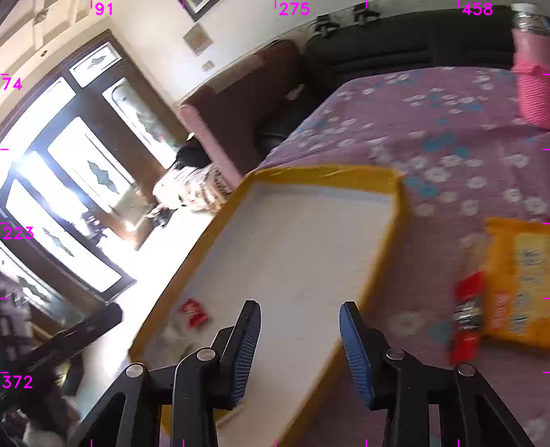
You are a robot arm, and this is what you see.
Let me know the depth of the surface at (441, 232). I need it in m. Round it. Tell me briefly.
Estimated at 0.19 m.
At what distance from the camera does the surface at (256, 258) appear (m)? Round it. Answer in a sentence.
It's roughly 0.29 m from the lens.
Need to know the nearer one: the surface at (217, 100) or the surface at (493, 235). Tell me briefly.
The surface at (493, 235).
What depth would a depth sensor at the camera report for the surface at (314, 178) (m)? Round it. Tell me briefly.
Around 0.30 m.
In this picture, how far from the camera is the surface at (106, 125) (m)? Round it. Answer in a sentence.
The surface at (106, 125) sits about 2.31 m away.
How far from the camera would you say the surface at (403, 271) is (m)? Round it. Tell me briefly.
Close to 0.19 m.
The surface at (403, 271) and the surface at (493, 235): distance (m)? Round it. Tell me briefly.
0.09 m
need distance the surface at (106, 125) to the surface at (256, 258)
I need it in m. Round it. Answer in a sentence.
They're about 3.12 m apart.
